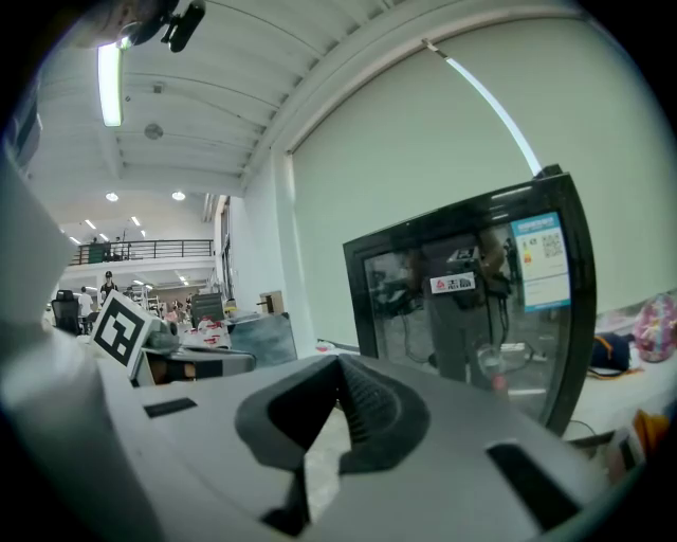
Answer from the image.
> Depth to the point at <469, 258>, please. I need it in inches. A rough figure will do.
Roughly 7 inches.
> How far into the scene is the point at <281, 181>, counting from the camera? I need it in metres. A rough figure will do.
Roughly 1.51 metres.
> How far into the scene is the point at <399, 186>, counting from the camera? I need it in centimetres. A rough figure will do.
Roughly 86 centimetres.
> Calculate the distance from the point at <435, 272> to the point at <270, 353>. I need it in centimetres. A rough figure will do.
Roughly 134 centimetres.
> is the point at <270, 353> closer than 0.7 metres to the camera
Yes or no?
No.
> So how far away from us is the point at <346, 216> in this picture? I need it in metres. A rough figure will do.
Roughly 1.14 metres.
